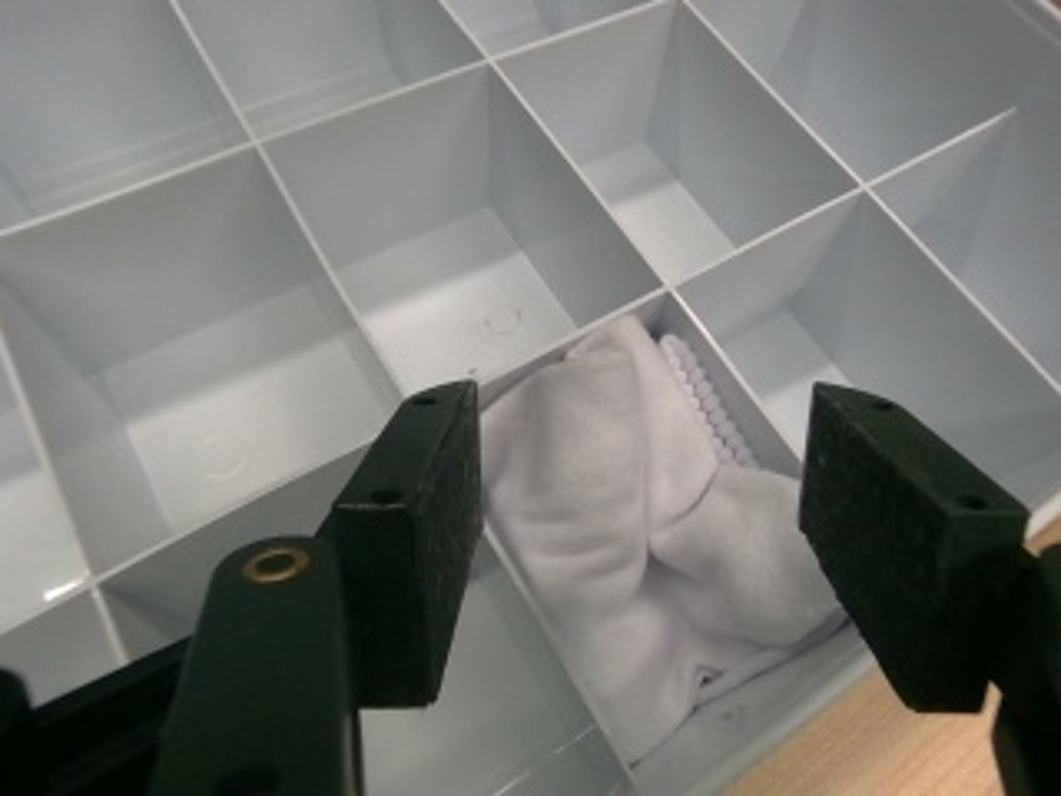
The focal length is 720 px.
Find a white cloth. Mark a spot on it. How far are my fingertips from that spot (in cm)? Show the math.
Where the fingertips would meet: at (635, 446), depth ≈ 11.4 cm
White cloth: at (658, 548), depth ≈ 21.7 cm
Forward = object depth - fingertip depth = 21.7 - 11.4 = 10.3 cm
Right of the fingertips ≈ 1.6 cm
Down from the fingertips ≈ 3.8 cm
Straight-line distance = √(forward² + right² + down²) = √(10.3² + 1.6² + 3.8²) = 11.1 cm
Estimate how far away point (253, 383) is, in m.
0.269
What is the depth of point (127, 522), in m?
0.209
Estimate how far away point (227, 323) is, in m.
0.275
